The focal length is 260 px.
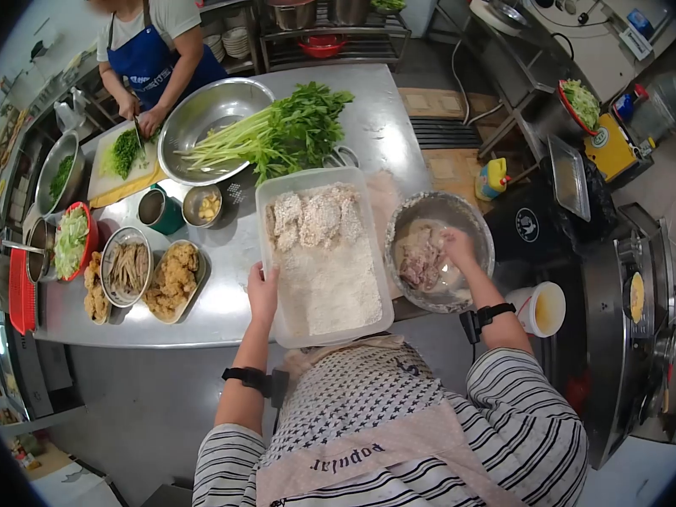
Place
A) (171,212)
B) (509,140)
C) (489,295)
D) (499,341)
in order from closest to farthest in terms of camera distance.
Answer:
(499,341)
(489,295)
(171,212)
(509,140)

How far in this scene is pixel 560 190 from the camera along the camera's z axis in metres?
0.862

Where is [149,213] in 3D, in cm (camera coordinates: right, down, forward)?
(-49.4, -9.8, 54.4)

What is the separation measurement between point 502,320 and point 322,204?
0.427 m

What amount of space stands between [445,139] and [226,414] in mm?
1864

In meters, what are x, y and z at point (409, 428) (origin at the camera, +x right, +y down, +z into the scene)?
(0.069, 0.177, 0.212)

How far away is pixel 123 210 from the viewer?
61.9 centimetres

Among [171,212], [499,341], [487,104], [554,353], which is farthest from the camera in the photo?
[487,104]

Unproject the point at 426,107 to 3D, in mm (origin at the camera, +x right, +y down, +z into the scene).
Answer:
(654, -1080, 1638)

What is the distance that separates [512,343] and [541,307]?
109.3cm

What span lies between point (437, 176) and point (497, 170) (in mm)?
398

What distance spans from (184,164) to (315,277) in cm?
50.2

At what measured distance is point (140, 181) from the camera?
63.4 centimetres

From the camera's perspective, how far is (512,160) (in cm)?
157.1

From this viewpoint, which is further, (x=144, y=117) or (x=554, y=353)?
(x=554, y=353)

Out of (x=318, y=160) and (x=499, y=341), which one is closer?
(x=499, y=341)

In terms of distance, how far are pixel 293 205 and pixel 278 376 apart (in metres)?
0.355

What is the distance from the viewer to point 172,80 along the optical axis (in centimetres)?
59.1

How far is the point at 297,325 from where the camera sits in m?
0.579

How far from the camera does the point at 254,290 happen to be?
1.597 feet

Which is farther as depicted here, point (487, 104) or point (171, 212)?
point (487, 104)

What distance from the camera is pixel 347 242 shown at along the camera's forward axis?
0.586 meters

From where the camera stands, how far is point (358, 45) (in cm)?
154.4
